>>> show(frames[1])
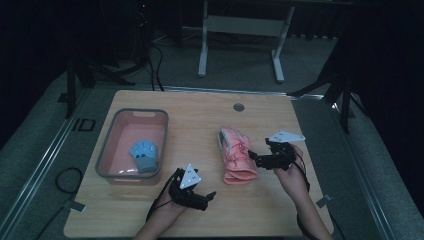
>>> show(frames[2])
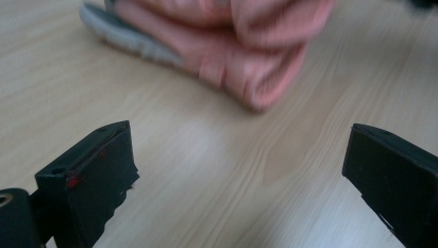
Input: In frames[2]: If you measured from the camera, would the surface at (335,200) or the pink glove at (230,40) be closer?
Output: surface at (335,200)
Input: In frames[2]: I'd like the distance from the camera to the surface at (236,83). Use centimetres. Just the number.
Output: 17.8
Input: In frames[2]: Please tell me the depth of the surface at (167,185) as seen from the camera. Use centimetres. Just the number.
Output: 14.6
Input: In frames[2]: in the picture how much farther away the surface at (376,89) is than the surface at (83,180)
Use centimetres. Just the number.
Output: 15.0
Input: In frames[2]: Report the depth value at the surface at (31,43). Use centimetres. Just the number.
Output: 23.3
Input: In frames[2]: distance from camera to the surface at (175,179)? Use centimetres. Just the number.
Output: 14.9
